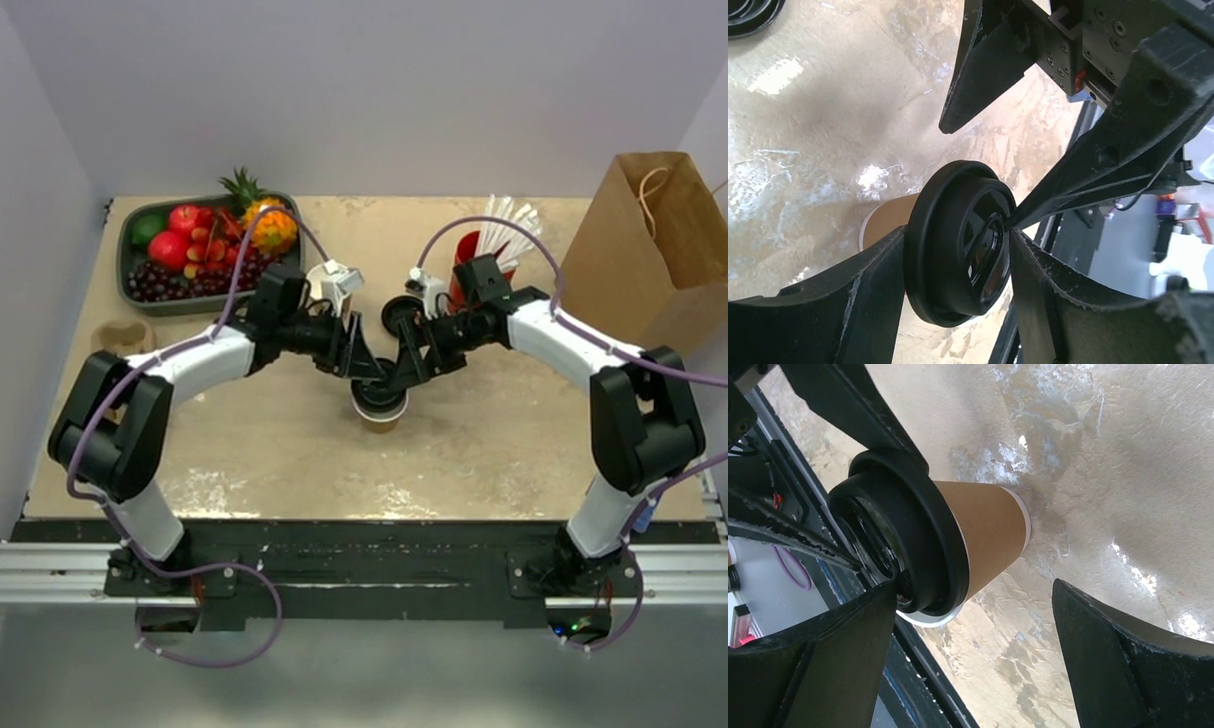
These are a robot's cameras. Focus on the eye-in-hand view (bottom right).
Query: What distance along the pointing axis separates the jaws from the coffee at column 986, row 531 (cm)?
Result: 2.5 cm.
